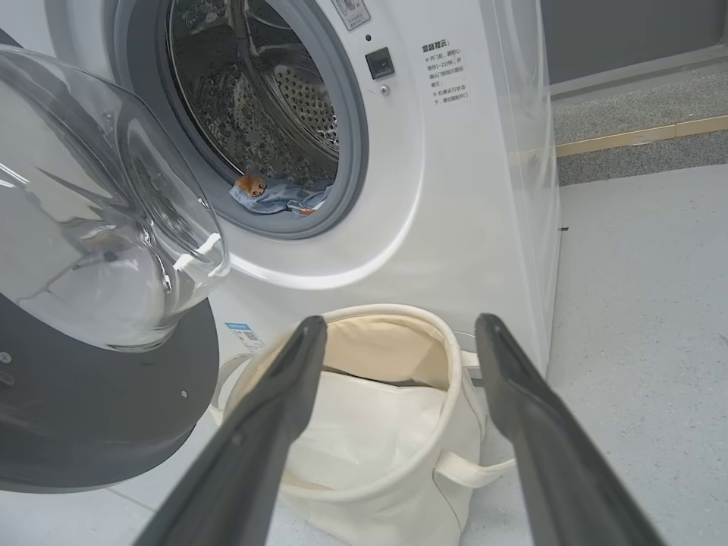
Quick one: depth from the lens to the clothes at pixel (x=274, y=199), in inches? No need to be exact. 22 in
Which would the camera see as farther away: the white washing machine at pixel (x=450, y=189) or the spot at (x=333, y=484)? the spot at (x=333, y=484)
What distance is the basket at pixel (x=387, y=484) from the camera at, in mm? 299 mm
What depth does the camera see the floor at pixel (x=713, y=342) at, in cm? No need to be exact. 47 cm
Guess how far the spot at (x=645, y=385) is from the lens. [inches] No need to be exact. 18 in
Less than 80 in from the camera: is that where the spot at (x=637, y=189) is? yes
